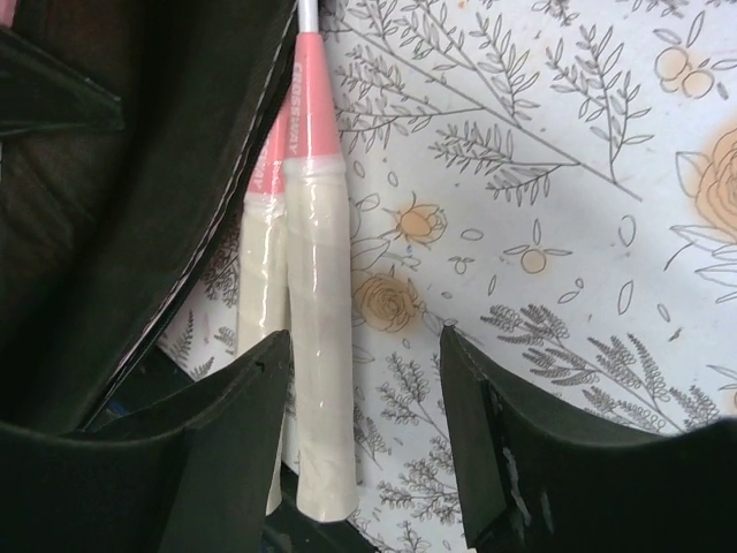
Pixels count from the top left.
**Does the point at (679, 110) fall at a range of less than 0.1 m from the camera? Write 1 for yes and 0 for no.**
0

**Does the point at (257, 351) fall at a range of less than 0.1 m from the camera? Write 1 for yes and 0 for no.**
0

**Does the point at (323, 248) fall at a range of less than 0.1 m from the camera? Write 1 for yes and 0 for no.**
0

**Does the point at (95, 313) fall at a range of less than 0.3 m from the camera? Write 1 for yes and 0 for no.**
1

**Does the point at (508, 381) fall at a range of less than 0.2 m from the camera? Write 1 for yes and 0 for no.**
1

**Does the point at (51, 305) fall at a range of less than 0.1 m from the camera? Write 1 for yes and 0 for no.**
0

